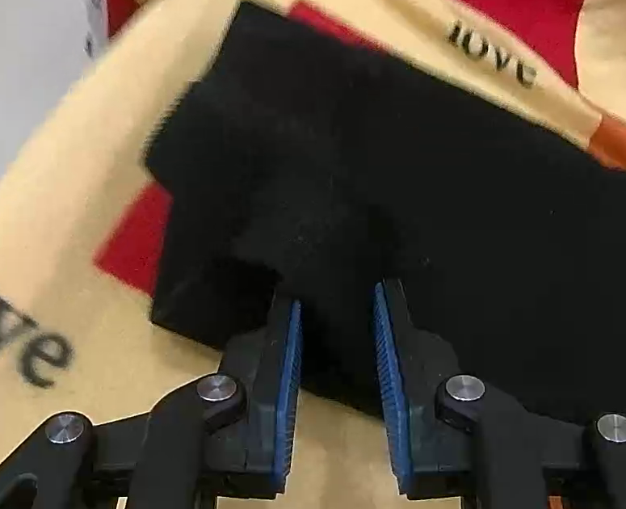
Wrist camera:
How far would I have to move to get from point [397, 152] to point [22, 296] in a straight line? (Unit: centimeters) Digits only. 13.2
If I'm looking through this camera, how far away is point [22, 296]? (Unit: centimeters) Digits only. 13.3
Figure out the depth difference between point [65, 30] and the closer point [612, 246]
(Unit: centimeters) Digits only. 53.6
